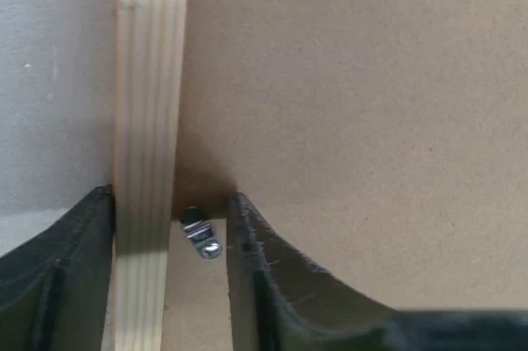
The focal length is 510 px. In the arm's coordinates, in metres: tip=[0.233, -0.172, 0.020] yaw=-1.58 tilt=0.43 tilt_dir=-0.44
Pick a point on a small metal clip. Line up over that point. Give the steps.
Small metal clip: pixel (199, 231)
Going straight down, the gripper lands at: (171, 200)
Offset right in the picture: about 0.007 m
Offset up in the picture: about -0.010 m
Picture right, in the arm's axes = (cos(yaw), sin(yaw)) = (cos(-1.58), sin(-1.58)) = (-0.009, -1.000)
Picture up, in the arm's axes = (-sin(yaw), cos(yaw)) = (1.000, -0.009)
Move = offset right * picture right + offset up * picture up = 0.007 * (-0.009, -1.000) + (-0.010) * (1.000, -0.009) = (-0.010, -0.007) m
Target = tip + move = (0.233, -0.172) + (-0.010, -0.007) = (0.223, -0.179) m
Length of the move = sqrt((-0.010)^2 + (-0.007)^2) = 0.012 m
Already lined up (within 0.02 m)? 0.012 < 0.02, so yes
